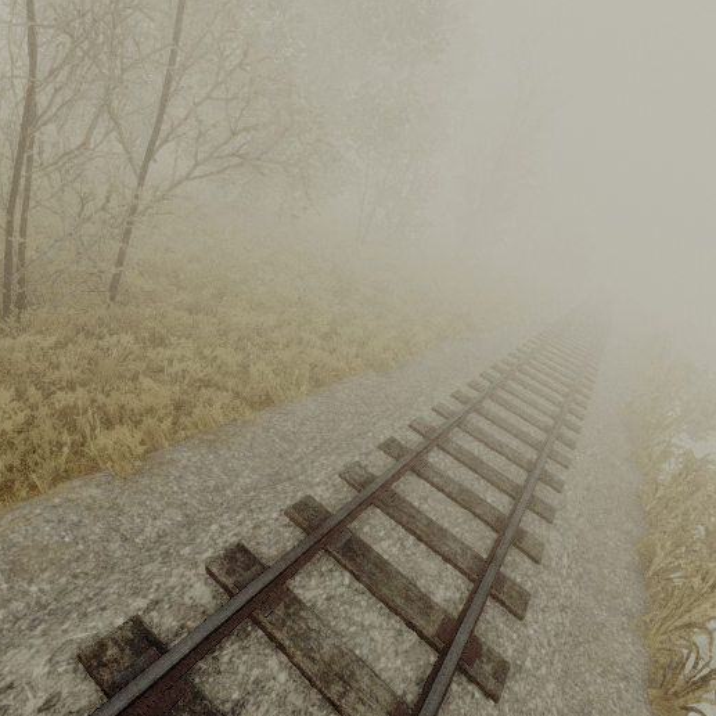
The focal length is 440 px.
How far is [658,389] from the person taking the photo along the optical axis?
47.8 feet

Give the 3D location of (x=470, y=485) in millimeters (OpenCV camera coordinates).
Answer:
(1640, 1820, 6452)

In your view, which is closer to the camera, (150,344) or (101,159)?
(150,344)

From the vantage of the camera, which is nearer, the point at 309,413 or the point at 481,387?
the point at 309,413

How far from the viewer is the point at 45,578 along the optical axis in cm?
367

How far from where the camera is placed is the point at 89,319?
312 inches

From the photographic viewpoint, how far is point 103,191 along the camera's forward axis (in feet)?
46.3

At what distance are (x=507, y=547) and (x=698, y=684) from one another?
82.1 inches

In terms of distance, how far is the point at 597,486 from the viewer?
8.12 meters

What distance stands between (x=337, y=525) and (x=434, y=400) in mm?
4257

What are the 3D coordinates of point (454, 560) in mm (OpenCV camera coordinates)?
(1087, 2211, 4997)

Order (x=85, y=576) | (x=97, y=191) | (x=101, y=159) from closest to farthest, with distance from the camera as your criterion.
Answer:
(x=85, y=576) → (x=97, y=191) → (x=101, y=159)

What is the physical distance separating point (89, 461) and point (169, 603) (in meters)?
2.35

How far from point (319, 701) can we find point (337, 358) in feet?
20.5

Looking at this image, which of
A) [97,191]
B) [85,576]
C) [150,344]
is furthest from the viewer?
[97,191]

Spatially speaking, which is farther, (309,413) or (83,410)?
(309,413)

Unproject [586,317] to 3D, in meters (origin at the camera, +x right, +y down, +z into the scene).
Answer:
(14.27, -2.53, 26.61)

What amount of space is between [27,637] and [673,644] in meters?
5.84

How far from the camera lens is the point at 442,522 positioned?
18.2ft

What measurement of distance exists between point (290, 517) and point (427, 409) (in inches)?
154

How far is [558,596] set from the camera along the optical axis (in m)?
5.20

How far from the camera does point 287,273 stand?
43.2 ft
